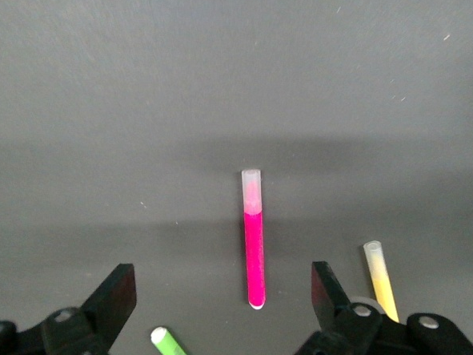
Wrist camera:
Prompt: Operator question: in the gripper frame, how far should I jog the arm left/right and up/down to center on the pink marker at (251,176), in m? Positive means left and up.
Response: -0.016, 0.045

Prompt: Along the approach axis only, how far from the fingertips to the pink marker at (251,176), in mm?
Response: 100

